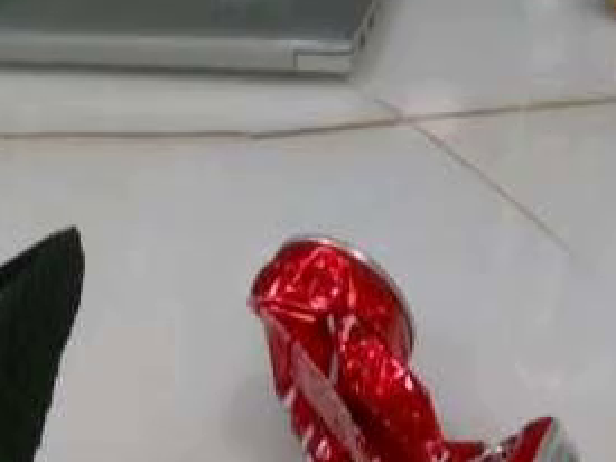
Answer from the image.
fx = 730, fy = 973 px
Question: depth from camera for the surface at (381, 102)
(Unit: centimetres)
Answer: roughly 41.8 centimetres

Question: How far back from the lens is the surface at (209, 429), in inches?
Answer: roughly 10.5 inches

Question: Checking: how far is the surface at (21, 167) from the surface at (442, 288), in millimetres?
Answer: roughly 252 millimetres

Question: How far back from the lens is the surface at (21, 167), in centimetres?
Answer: roughly 41.7 centimetres

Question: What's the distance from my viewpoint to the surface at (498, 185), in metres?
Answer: roughly 0.348 metres

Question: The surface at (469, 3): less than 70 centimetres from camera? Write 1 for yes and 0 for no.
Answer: 1

